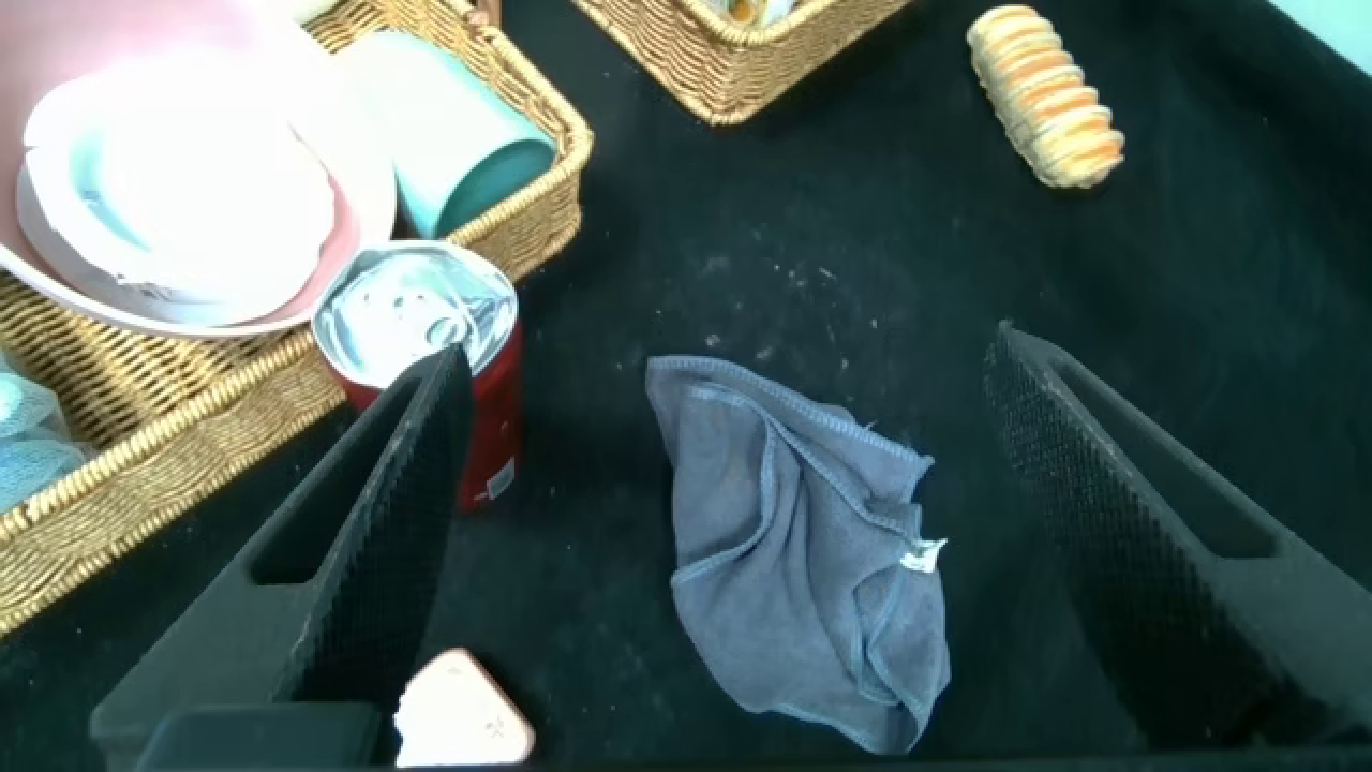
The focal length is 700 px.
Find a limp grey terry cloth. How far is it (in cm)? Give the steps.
Pixel: (807, 588)
Edges: (786, 388), (820, 721)
Size in pixels = √((820 − 786)² + (721 − 388)²) = 335 px
Real size ≈ 15.4 cm
Depth = focal length × real size ÷ size in pixels = 700 × 15.4 ÷ 335 = 32.2 cm
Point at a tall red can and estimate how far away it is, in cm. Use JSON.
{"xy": [421, 299], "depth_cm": 20.6}
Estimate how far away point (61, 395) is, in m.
0.305
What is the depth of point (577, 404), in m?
0.355
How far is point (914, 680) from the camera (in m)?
0.306
